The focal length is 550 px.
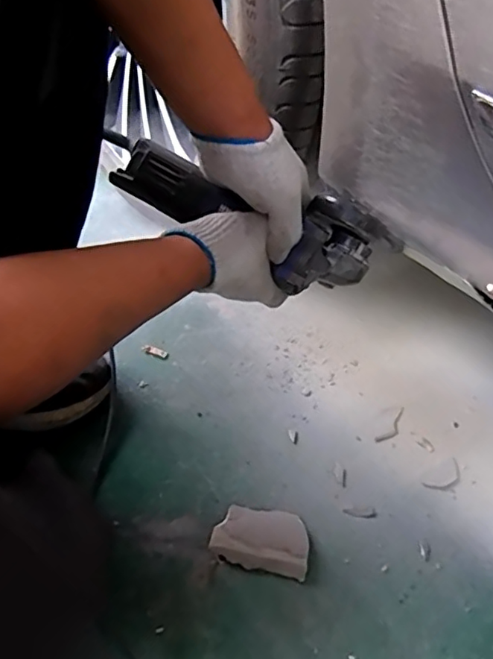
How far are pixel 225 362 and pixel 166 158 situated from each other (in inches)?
12.06

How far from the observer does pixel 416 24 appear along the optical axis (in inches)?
16.30

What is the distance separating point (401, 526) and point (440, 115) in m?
0.43

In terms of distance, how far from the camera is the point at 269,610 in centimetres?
54.2

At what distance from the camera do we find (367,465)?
66.1cm

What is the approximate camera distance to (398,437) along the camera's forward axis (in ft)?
2.26

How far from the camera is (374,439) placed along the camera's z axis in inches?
27.05

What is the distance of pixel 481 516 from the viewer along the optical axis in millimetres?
625

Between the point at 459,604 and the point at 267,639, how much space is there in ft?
0.65

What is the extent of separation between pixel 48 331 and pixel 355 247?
31.9 cm

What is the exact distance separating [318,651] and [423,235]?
0.41m

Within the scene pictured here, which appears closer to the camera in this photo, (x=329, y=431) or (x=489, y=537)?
(x=489, y=537)

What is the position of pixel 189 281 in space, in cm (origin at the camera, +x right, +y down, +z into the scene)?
(-4.8, -4.0, 45.8)

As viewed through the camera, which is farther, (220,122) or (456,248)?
(456,248)

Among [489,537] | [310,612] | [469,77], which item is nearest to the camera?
[469,77]

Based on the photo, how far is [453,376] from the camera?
2.531 feet

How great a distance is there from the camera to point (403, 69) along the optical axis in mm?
439

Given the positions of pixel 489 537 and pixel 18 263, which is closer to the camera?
pixel 18 263

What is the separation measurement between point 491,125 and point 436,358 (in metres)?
0.45

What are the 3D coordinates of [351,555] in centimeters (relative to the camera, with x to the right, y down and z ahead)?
(11.3, 24.1, 58.4)

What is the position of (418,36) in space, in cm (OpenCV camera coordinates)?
(13.3, -22.6, 41.7)

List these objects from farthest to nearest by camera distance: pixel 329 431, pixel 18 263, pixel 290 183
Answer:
pixel 329 431 > pixel 290 183 > pixel 18 263

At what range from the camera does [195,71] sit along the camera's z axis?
40.9cm
